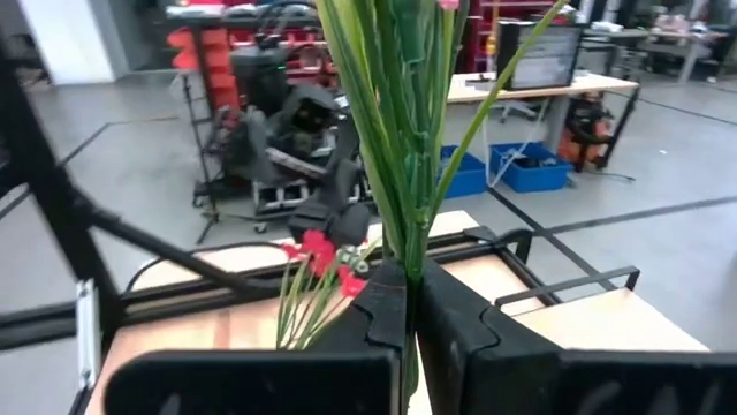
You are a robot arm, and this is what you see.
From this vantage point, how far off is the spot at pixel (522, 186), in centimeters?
279.7 cm
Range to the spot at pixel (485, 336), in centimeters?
6.2 cm
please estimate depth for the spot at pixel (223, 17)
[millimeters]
1961 mm
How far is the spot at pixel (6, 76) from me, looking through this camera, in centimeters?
42.6 cm
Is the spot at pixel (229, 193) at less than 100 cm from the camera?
Nope
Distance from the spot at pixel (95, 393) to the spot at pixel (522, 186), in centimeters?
278.2 cm
